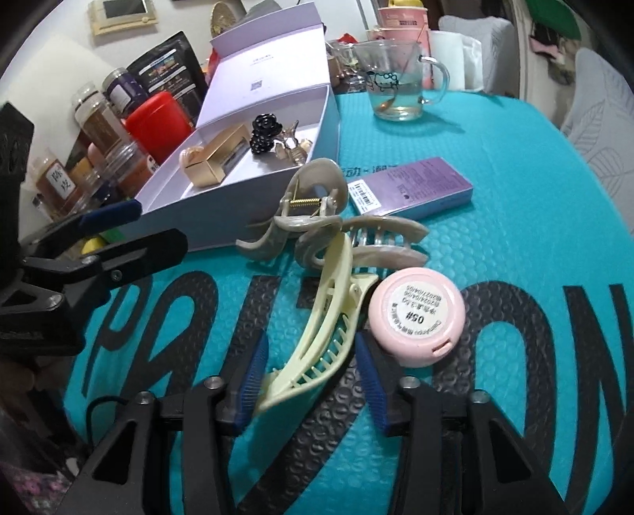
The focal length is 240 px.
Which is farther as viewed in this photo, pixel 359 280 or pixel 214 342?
pixel 214 342

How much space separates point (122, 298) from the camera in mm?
216

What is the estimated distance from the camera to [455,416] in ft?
0.203

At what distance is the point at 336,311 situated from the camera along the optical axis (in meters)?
0.115

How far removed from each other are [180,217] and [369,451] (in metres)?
0.208

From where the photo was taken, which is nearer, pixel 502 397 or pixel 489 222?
pixel 502 397

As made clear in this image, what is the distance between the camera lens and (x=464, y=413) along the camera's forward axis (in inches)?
2.44

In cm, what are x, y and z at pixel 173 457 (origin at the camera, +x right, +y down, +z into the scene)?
(-9.2, 12.4, 10.6)

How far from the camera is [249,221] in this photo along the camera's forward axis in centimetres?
17.5

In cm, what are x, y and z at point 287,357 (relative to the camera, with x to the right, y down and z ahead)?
(-1.4, 5.0, 13.3)

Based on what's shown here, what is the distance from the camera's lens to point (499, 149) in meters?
0.179

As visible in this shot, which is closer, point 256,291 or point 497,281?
point 497,281

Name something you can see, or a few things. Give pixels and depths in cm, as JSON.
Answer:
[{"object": "counter", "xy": [515, 198], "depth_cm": 14.3}, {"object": "cream hair clip", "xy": [317, 337], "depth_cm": 11.2}]

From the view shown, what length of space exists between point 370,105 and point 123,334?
0.430 meters

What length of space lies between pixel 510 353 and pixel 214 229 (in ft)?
0.730

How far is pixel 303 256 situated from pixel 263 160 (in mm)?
187

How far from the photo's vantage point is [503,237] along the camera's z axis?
13.1 cm

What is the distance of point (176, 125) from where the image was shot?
0.302 meters
